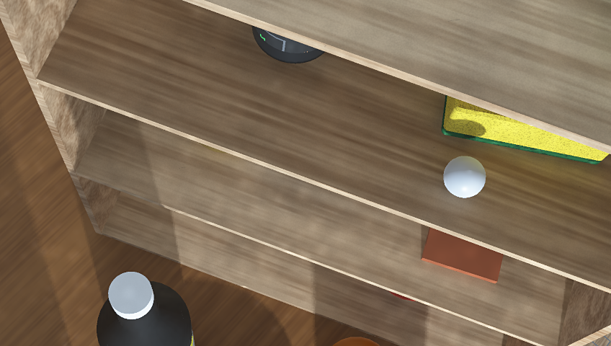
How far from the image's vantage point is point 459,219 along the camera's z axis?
584 mm

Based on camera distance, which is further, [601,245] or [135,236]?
[135,236]

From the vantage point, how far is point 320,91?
1.999 feet

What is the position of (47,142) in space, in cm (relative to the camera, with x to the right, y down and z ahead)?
(-28.5, -3.4, 95.6)

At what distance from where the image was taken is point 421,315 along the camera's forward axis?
3.004 ft

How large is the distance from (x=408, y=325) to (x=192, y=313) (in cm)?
22.5

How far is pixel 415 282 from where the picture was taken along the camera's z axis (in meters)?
0.747

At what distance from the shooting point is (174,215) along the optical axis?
93.2 centimetres

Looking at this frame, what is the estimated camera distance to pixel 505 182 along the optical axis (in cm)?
59.7

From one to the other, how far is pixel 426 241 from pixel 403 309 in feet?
0.600

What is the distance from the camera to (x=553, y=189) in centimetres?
59.8

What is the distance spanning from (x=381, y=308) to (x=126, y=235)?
11.03 inches

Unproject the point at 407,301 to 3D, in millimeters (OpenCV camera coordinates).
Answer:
(108, 136, 920)

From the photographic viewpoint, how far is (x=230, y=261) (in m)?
0.919

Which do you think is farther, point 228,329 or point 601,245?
point 228,329

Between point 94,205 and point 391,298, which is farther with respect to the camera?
point 391,298

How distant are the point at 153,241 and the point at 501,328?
14.90 inches
